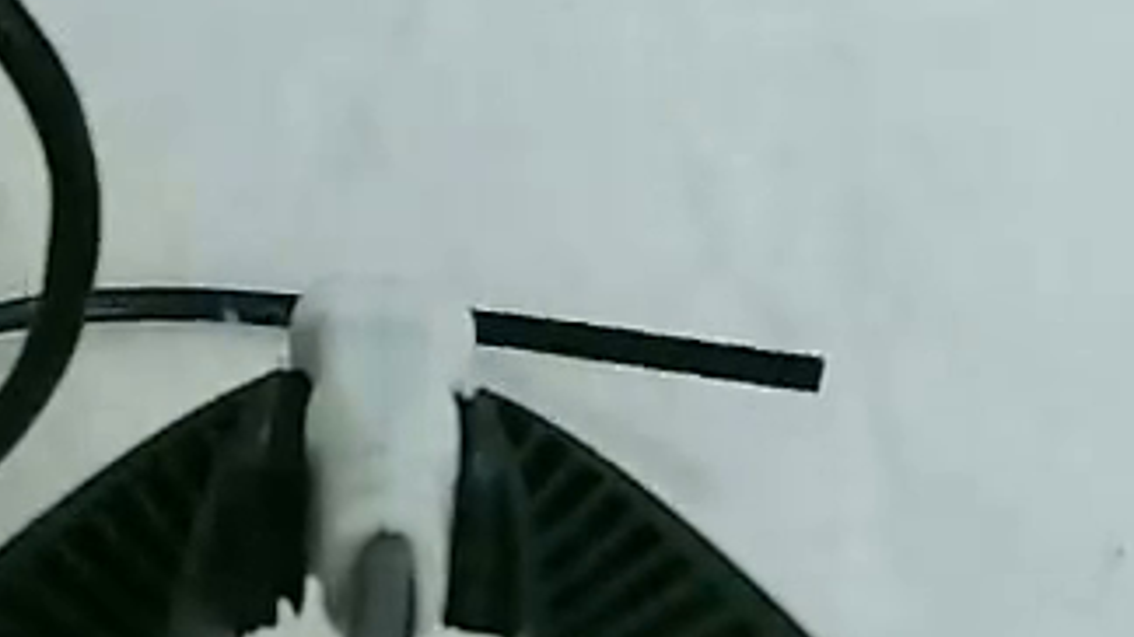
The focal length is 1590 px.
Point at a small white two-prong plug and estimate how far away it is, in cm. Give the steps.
Position in the image: (379, 362)
Edge pixels: (309, 453), (456, 453)
Span in the image = 456 - 309 = 147 px
Physical span ≈ 1.2 cm
Distance = focal length * physical span / span in the image = 1590 * 1.2 / 147 = 13.0 cm
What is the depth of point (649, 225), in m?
0.255
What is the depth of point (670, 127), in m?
0.261
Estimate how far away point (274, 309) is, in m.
0.245
